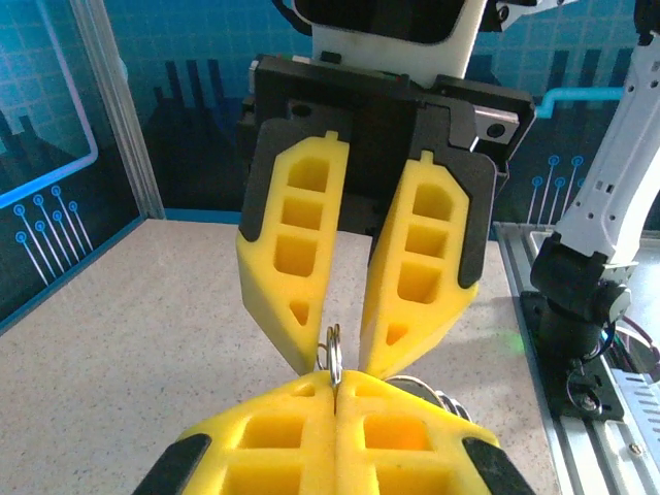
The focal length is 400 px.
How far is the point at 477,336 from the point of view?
0.513 metres

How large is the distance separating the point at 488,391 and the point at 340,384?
42.0 centimetres

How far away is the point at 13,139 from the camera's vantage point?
605mm

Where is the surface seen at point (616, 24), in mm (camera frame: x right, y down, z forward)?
(403, -314, 560)

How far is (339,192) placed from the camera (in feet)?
0.362

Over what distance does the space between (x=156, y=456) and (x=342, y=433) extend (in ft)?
1.369

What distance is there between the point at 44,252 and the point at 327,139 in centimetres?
73.1

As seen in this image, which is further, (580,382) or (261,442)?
(580,382)

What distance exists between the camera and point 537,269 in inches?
17.27

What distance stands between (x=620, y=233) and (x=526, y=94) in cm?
31.4

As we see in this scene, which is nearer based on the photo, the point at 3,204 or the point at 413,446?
the point at 413,446

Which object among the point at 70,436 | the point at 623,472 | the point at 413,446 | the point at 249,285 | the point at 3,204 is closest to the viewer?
the point at 413,446

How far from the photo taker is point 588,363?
0.452m

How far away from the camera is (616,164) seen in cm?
36.3

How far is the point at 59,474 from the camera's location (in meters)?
0.386

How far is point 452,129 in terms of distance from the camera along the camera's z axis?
118 millimetres

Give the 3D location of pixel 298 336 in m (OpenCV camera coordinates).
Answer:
(-0.008, 0.022, 0.099)
